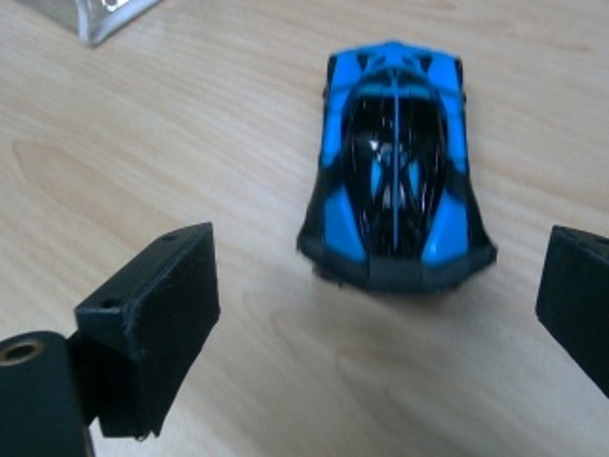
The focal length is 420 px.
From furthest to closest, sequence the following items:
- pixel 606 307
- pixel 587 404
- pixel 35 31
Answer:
pixel 35 31
pixel 587 404
pixel 606 307

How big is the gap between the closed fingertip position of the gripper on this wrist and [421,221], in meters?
0.05

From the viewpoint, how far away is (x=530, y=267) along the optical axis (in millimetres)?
166

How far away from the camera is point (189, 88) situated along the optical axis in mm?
242

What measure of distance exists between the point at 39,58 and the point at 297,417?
0.27 meters

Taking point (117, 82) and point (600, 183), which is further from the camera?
point (117, 82)

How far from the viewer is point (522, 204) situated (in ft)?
0.60

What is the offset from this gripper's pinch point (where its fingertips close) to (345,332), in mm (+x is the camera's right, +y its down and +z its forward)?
(-1, 34, 50)

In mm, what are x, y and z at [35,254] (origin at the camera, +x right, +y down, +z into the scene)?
(-120, 12, 195)

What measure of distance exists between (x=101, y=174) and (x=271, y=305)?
0.12 metres

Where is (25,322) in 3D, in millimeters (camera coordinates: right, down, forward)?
(-114, 39, 178)

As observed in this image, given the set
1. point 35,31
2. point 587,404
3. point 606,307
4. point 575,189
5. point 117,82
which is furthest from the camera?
point 35,31

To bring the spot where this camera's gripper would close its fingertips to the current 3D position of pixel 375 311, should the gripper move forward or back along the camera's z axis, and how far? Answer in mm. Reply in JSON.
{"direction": "forward", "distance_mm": 53}

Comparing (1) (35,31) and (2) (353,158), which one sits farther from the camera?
(1) (35,31)

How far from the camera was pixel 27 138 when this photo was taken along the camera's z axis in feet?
0.77

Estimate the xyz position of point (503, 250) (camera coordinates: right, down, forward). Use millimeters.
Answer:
(86, 9, 171)

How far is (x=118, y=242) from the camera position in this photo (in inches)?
7.61

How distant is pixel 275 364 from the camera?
158 mm

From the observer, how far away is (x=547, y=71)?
22.3cm

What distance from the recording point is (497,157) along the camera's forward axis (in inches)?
7.74

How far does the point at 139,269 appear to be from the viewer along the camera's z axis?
0.246 feet

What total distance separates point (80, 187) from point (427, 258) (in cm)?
17.1

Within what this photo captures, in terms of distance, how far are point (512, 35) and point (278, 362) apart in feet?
0.76

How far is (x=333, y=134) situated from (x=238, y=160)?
55 millimetres

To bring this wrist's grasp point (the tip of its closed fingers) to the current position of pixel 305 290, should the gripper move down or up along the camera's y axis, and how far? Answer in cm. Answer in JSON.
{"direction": "down", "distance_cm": 1.9}

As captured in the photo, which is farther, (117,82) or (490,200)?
(117,82)

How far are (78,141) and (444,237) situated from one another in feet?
0.64
